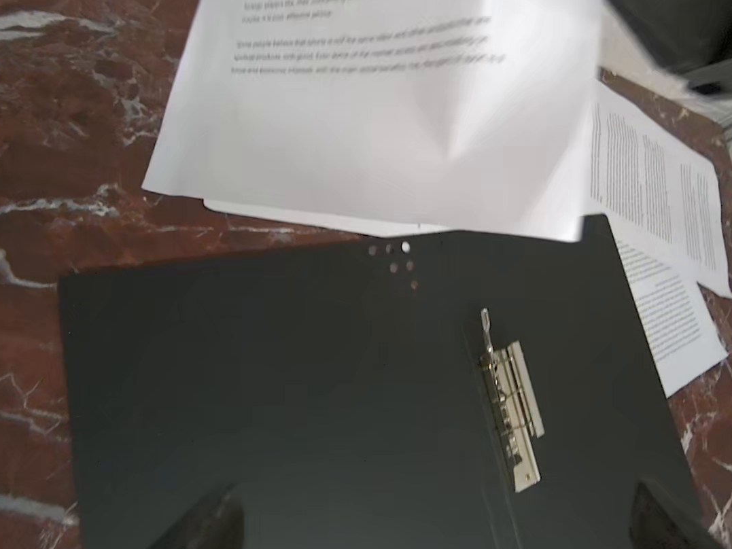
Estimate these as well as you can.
Measured from the fingertips, the sheet located at (385, 75) is 16 cm away.
The left/right gap between the gripper fingers and the folder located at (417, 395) measures 1 cm left.
Along the gripper's pointing direction, the folder lies ahead of the fingertips by 20 cm.
